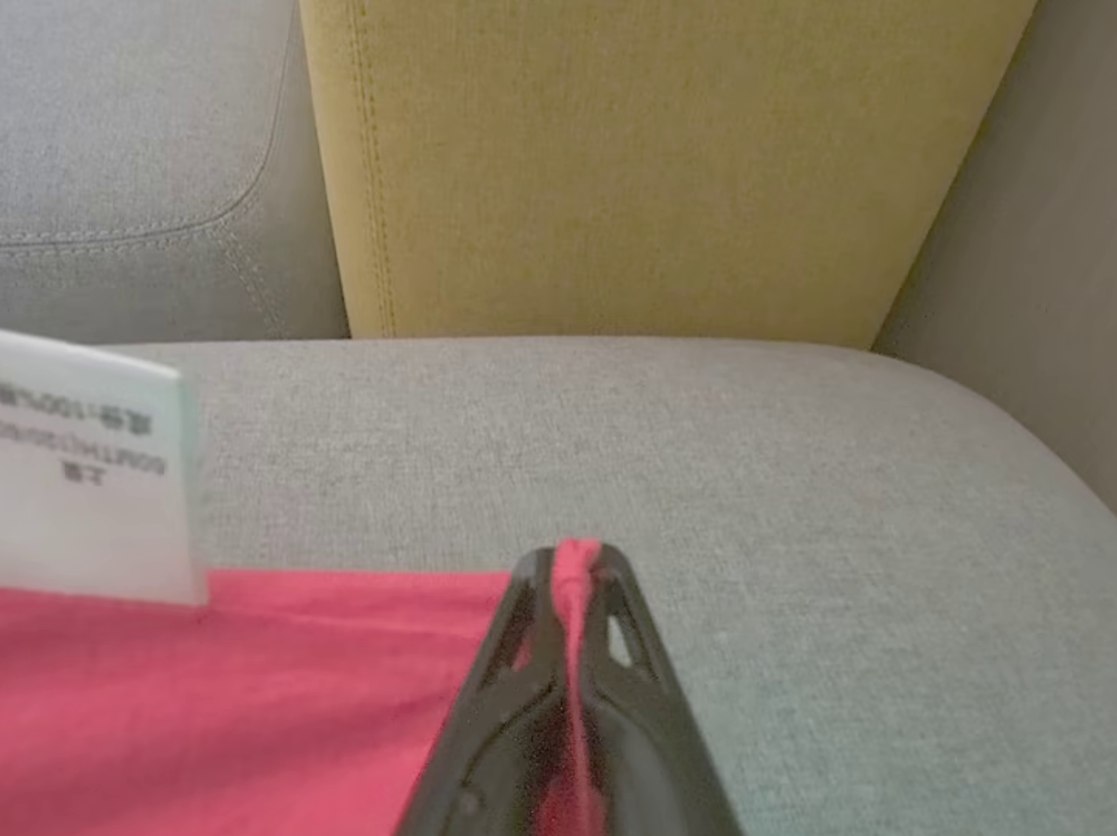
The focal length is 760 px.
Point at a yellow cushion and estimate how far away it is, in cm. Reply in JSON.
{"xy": [654, 82], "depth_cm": 29.5}
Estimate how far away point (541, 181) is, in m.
0.32
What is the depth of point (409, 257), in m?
0.35
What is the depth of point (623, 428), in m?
0.25
